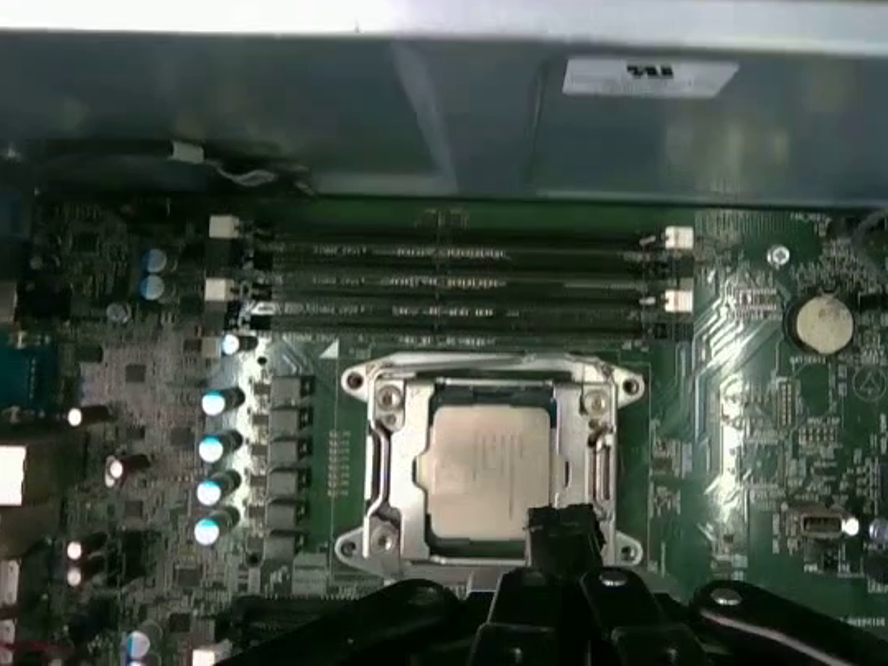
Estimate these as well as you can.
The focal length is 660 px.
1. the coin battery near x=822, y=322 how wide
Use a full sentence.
Width-wise, the coin battery near x=822, y=322 comes in at 2.1 cm.
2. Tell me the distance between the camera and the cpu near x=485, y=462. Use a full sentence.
The z-distance from the camera to the cpu near x=485, y=462 is 21.3 cm.
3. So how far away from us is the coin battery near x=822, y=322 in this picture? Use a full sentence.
The estimated depth of the coin battery near x=822, y=322 from the camera is 22.3 cm.
